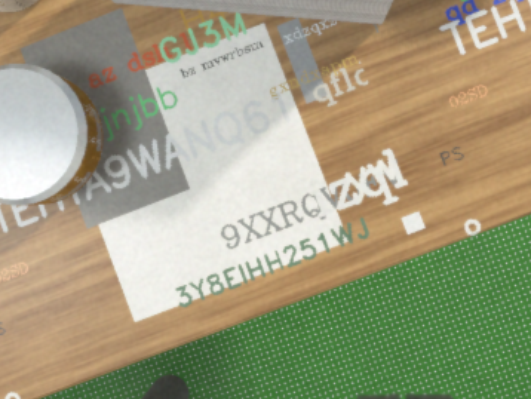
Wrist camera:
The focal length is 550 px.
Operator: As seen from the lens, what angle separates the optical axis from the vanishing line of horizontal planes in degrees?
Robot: 86°
